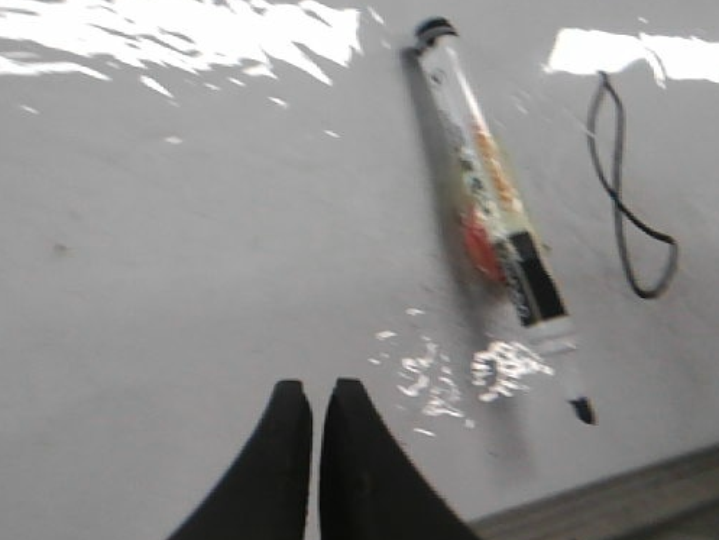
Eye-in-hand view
What distance separates the spot at (347, 83) from the camera?

Estimated at 23.6 cm.

Depth to the spot at (437, 401), please.

It's about 23.4 cm away.

Along the viewing direction, how far away is the spot at (45, 498)?

It's roughly 17.4 cm from the lens.

Report the point-to-point distance between the spot at (437, 401) and the spot at (45, 498).

Looks like 11.8 cm.

Checking: how far is the spot at (3, 164) from my camera right now?

About 17.9 cm from the camera.

If I'm looking through this camera, how far away is the spot at (255, 168)?

Somewhere near 21.4 cm.

Say whether the spot at (401, 366) is located less than 40 cm from the camera that shot this.

yes

